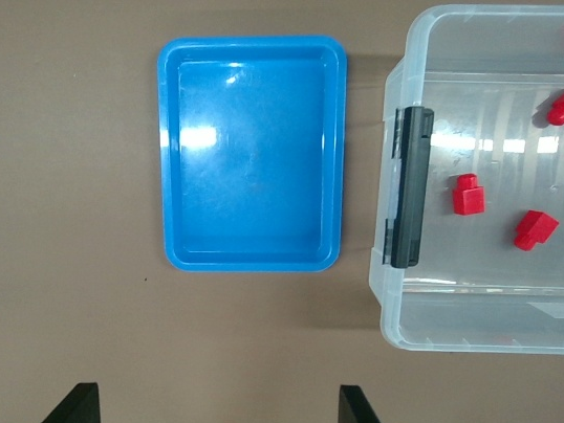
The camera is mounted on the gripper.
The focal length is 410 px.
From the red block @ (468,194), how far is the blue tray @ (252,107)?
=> They're about 33.8cm apart.
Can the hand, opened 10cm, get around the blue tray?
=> no
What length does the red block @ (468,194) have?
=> Around 5.8cm long.
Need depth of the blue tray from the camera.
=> It's roughly 59.9cm from the lens.
